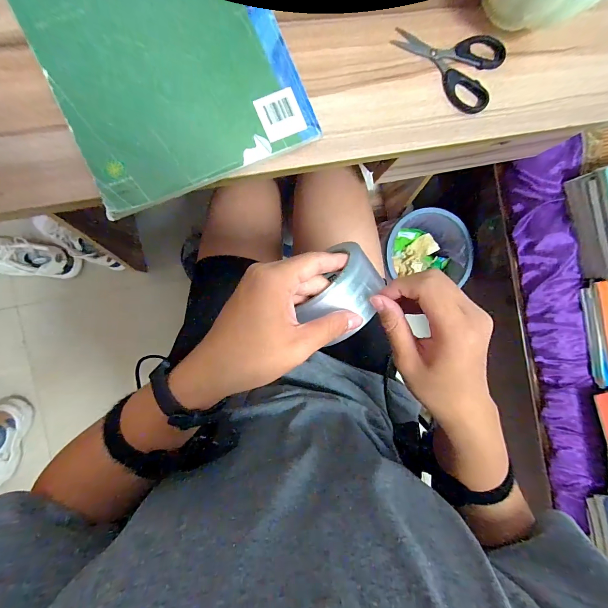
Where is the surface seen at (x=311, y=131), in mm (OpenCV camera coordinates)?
(8, -163, 284)

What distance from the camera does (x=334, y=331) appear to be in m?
0.234

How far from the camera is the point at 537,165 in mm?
612

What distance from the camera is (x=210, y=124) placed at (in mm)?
277

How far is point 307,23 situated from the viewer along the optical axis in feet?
0.936

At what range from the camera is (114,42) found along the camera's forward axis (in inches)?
10.42

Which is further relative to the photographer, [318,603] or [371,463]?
[371,463]

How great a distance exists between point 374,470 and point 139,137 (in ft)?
1.215

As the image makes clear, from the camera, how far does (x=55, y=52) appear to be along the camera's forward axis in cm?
25.5

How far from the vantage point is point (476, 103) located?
311 millimetres

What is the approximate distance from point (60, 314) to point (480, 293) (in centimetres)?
130.0

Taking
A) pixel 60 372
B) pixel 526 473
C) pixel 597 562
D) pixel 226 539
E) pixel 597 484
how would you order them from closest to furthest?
1. pixel 226 539
2. pixel 597 562
3. pixel 597 484
4. pixel 526 473
5. pixel 60 372

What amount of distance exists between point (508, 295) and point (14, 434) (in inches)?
56.21

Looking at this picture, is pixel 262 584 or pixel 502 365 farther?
pixel 502 365

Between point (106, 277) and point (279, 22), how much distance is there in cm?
92.3

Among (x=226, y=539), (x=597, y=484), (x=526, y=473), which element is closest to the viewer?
(x=226, y=539)

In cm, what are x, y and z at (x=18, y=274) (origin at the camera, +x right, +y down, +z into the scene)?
(-85.0, -8.9, 89.1)

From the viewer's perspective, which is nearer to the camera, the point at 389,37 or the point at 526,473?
the point at 389,37

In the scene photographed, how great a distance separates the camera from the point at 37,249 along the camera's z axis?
0.855 m

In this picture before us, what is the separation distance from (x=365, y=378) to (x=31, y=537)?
0.375m

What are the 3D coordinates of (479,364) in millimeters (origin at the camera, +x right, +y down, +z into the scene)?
(136, 47, 232)

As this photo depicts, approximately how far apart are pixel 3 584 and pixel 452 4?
59.8 cm

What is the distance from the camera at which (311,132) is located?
28.4cm
